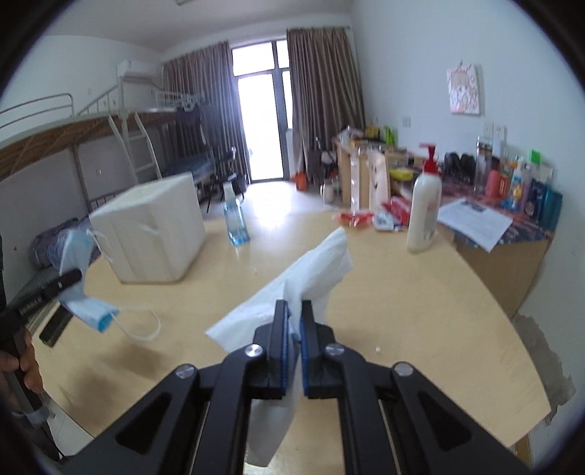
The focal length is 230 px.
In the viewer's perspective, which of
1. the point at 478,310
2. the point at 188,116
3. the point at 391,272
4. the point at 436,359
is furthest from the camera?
the point at 188,116

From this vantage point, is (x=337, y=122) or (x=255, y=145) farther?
(x=255, y=145)

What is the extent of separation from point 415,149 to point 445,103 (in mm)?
615

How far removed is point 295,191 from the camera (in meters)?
3.204

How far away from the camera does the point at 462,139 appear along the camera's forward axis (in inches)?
35.10

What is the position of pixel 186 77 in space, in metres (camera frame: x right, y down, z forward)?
(-1.836, -2.958, 2.685)

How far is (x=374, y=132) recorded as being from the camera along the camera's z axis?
236.4 centimetres

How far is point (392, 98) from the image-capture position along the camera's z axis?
1761 millimetres

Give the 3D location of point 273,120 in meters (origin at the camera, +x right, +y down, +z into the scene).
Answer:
(-0.318, -2.130, 3.282)

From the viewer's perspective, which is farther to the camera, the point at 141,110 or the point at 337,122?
the point at 337,122

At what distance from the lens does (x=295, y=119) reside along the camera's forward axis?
3.111m

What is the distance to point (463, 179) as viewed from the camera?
783 mm

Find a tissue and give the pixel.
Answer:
(311, 270)

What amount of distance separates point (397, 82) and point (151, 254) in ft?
7.656

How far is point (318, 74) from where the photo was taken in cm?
266.9

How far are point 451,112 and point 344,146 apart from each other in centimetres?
128.0

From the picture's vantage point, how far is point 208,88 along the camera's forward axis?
2806 mm

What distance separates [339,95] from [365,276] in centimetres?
354.4
